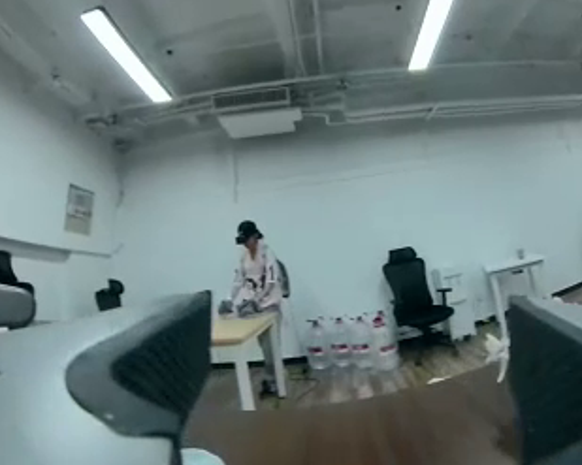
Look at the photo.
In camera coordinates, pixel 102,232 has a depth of 149.8 in.
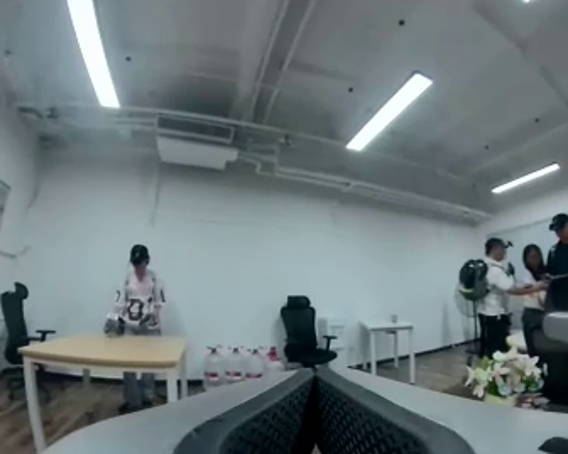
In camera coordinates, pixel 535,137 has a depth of 127.3 in.
